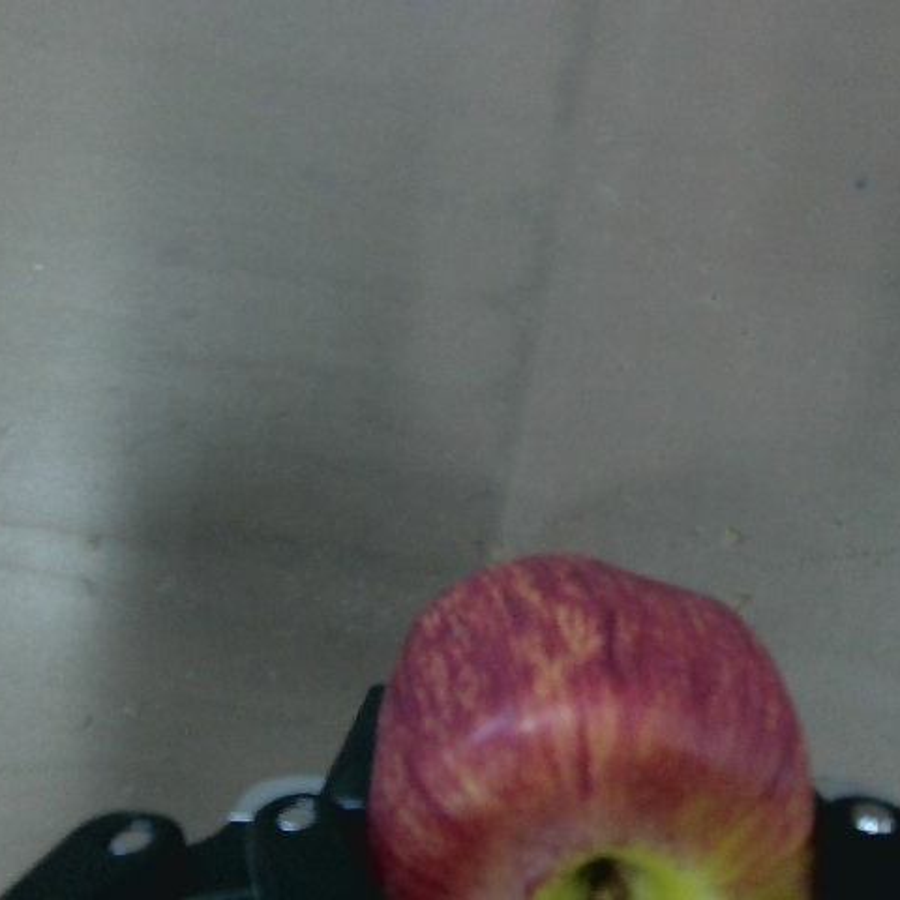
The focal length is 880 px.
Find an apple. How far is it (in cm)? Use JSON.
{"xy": [591, 739], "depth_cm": 10.3}
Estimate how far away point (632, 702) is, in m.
0.105
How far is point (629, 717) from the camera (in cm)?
10.4
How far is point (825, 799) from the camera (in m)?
0.113
